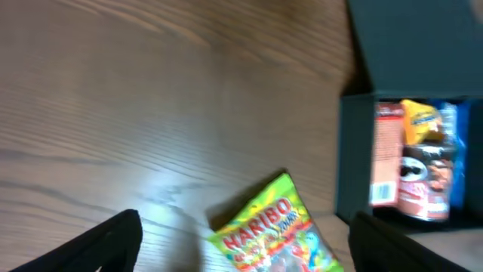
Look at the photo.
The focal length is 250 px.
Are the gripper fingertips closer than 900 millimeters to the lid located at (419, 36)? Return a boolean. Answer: True
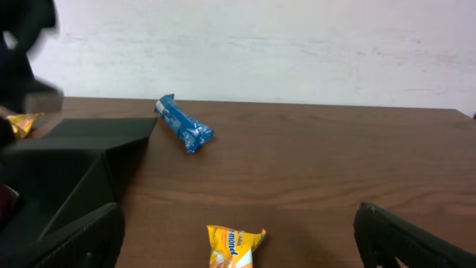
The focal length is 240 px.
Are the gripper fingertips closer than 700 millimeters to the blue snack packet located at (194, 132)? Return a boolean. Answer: True
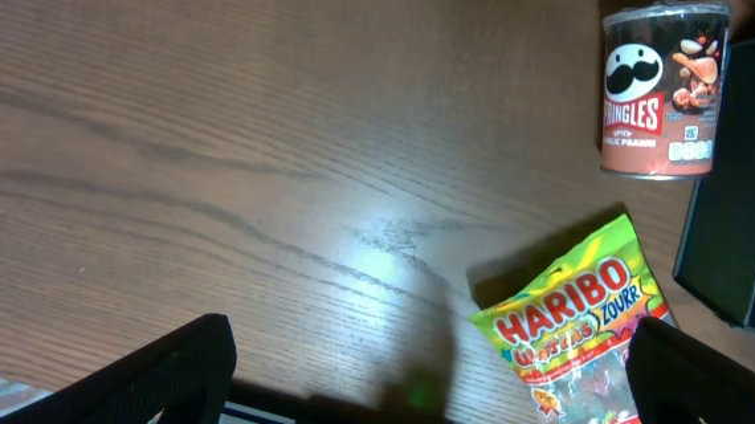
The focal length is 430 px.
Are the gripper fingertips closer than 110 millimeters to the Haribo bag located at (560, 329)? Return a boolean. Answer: False
